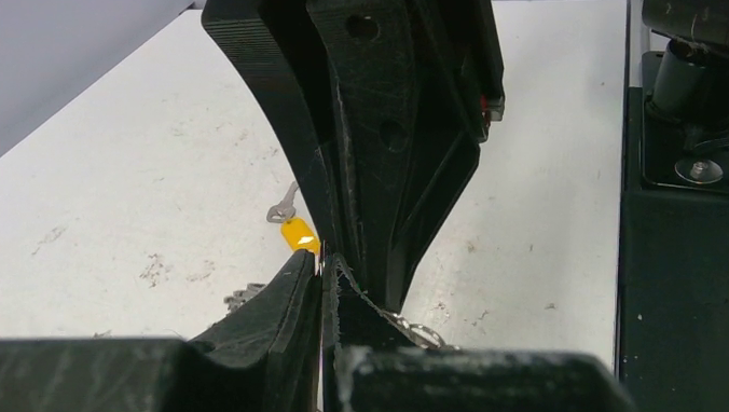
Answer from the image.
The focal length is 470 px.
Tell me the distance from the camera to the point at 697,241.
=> 13.1 inches
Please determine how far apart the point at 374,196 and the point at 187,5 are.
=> 35.7 inches
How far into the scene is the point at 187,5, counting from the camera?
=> 34.9 inches
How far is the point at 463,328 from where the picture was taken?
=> 12.3 inches
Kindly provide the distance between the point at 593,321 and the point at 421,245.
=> 7.4 inches
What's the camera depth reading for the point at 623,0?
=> 23.4 inches
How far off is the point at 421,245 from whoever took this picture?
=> 7.0 inches
